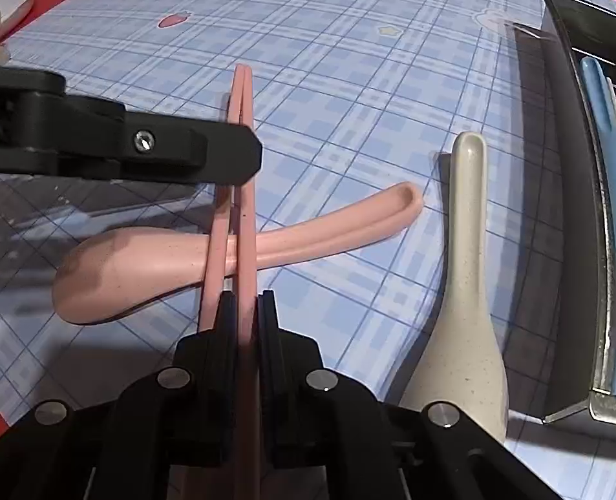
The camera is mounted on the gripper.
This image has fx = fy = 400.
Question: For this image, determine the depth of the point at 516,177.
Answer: 164 mm.

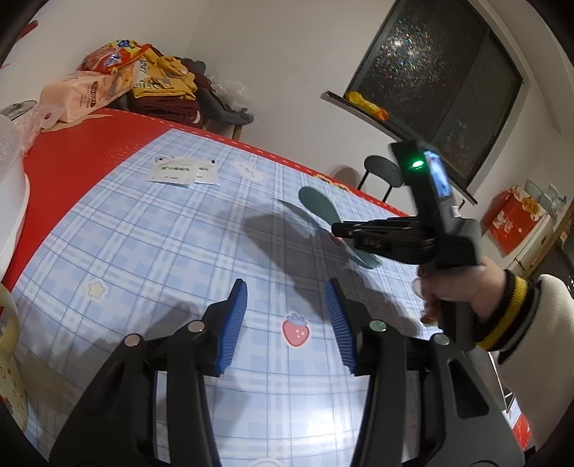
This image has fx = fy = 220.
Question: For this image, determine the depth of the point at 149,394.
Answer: 43 mm.

